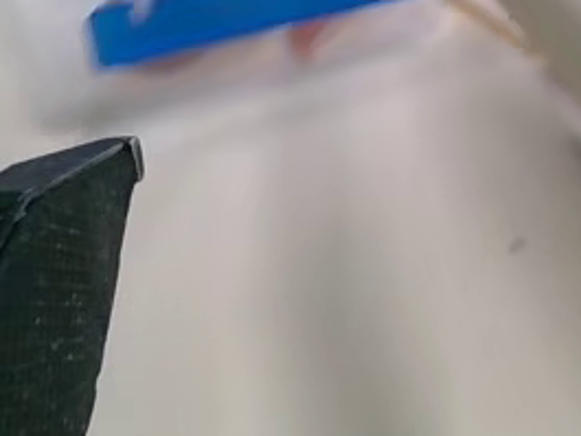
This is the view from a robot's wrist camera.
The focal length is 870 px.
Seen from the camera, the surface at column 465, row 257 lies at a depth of 267 mm.
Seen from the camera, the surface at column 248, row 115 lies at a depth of 329 mm.
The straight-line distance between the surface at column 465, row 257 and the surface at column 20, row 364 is 207 mm.
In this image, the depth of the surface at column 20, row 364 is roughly 75 mm.
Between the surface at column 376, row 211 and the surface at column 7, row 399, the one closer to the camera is the surface at column 7, row 399.
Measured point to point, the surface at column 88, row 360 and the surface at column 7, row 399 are 18 mm apart.
